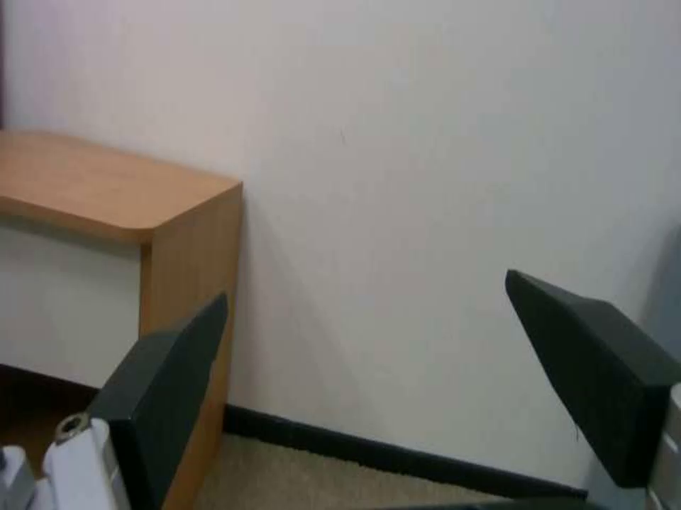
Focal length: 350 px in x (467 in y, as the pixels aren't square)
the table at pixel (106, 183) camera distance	46.6 cm.
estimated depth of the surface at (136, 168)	58.6 cm.
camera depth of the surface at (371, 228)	70.0 cm.
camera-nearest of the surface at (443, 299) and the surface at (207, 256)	The surface at (207, 256).
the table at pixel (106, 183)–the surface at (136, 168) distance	12.9 cm.
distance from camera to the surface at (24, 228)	36.9 cm.
